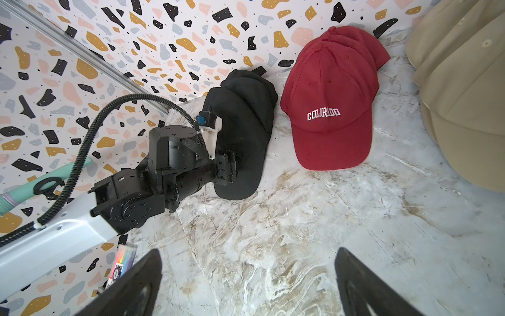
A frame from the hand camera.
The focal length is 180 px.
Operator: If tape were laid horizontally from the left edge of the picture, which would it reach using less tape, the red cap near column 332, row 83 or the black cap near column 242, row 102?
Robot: the black cap
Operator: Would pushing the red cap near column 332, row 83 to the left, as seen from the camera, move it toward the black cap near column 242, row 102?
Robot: yes
